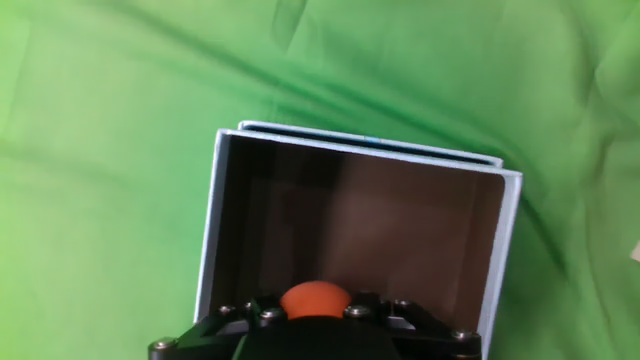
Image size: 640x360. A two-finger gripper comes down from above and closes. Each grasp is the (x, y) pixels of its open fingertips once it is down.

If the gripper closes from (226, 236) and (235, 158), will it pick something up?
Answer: No

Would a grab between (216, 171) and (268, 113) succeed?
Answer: No

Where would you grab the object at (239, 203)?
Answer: [[198, 174], [266, 192]]

